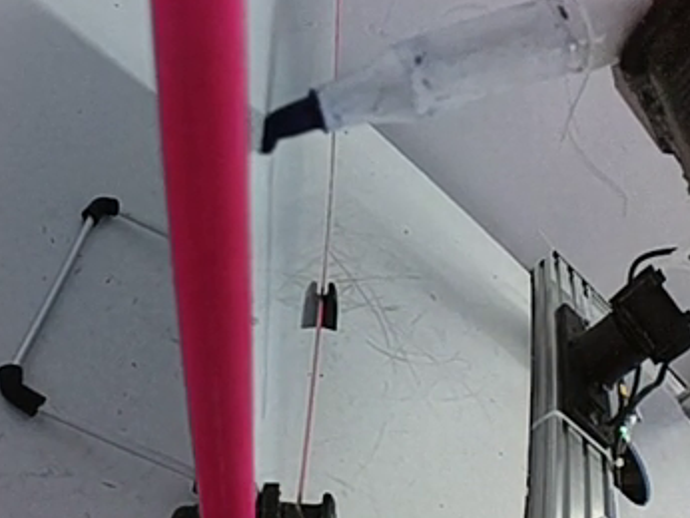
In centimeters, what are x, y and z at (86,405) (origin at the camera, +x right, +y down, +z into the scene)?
(-12.2, 7.3, 30.6)

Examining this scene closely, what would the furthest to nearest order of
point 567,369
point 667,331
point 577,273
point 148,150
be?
point 577,273, point 567,369, point 667,331, point 148,150

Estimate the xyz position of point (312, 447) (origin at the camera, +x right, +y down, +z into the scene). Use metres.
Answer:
(-0.017, 0.109, 0.384)

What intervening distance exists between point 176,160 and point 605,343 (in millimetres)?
671

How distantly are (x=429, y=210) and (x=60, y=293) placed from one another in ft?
1.565

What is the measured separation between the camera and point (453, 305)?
24.65 inches

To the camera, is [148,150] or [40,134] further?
[148,150]

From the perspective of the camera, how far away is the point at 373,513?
0.381 metres

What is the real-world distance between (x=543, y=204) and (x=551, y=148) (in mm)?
72

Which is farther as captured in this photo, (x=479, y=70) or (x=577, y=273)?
(x=577, y=273)

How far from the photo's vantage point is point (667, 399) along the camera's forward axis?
33.68 inches

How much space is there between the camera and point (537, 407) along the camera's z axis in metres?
0.599

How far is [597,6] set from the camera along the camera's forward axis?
0.209ft

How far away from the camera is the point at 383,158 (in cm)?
75.4

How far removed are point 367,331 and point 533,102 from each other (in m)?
0.414

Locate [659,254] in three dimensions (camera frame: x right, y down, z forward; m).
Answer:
(0.408, 0.002, 0.821)

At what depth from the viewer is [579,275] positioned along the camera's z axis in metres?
0.860

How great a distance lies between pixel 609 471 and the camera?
1.933ft

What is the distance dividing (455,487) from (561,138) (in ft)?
1.592

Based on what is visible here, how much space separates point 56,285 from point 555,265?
640mm

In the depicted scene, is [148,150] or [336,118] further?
[148,150]

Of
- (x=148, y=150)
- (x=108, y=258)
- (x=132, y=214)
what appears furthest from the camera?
(x=148, y=150)

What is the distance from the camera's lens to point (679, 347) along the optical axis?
0.587 meters
